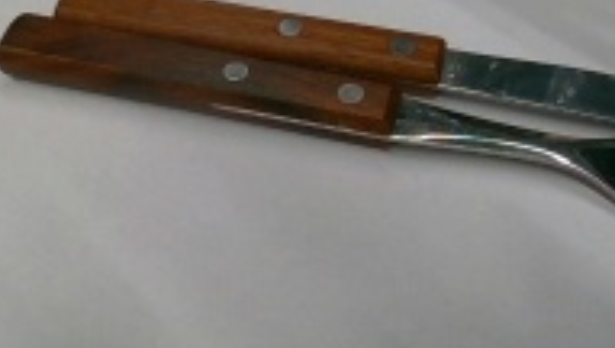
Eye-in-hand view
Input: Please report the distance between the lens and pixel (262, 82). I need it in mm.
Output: Around 158 millimeters
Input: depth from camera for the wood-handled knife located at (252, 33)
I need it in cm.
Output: Around 16.5 centimeters
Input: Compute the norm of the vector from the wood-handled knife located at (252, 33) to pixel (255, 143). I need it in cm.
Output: Around 2.7 centimeters
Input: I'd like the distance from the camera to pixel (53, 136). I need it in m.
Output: Around 0.158 meters
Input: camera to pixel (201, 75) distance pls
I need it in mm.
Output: Around 159 millimeters
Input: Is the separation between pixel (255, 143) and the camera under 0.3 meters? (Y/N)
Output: Y
